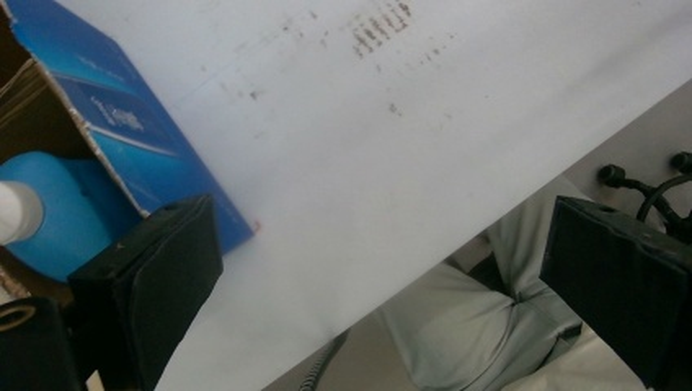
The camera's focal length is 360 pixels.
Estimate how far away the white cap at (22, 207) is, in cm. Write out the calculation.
Actual size ≈ 3.0 cm
Endpoints: (22, 183), (22, 240)
Size in the image = 240 - 183 = 57 px
Depth = focal length * actual size / size in the image = 360 * 3.0 / 57 = 18.9 cm
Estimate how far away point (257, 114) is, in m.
0.366
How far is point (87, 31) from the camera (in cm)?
29.7
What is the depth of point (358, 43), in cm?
36.6
